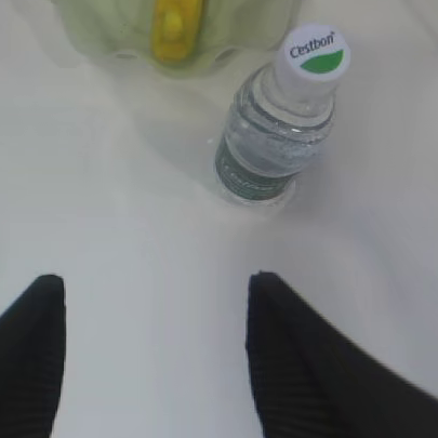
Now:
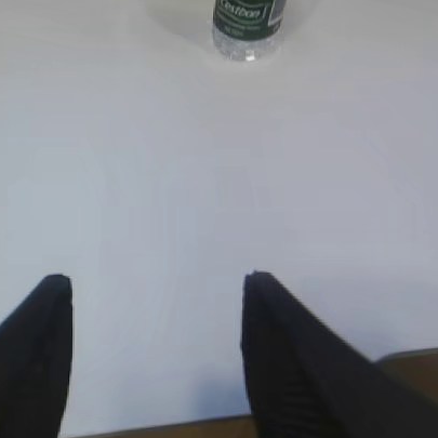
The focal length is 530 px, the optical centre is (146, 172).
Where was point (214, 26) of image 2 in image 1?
[218, 175]
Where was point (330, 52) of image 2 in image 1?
[352, 191]
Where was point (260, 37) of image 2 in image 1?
[268, 198]
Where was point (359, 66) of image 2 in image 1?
[386, 213]
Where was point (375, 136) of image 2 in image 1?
[401, 322]
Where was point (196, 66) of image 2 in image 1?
[195, 216]
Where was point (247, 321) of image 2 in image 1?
on the gripper
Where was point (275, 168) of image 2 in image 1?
hidden
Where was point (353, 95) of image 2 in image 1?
[377, 259]
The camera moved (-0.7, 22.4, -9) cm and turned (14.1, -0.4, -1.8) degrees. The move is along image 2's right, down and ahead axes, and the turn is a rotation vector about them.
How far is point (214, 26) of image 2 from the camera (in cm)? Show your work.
Same point in image 1: (218, 175)
Lens distortion: small
Corrected for the turn = (218, 175) rotated by (-14.1, 0.4, 1.8) degrees = (222, 311)
Parallax in y = 311 - 26 = 285 px
Pixels from centre = 311 - 172 = 139 px
Depth = (focal length * move down - pixels from centre * move ahead) / parallax = (530 * 22.4 - 139 * (-9)) / 285 = (11872 - (-1251)) / 285 = 13123 / 285 = 46.0 cm
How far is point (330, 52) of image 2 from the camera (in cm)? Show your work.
Same point in image 1: (352, 191)
Lens distortion: small
Corrected for the turn = (352, 191) rotated by (-14.1, 0.4, 1.8) degrees = (362, 333)
Parallax in y = 333 - 52 = 281 px
Pixels from centre = 333 - 172 = 161 px
Depth = (focal length * move down - pixels from centre * move ahead) / parallax = (530 * 22.4 - 161 * (-9)) / 281 = (11872 - (-1449)) / 281 = 13321 / 281 = 47.4 cm
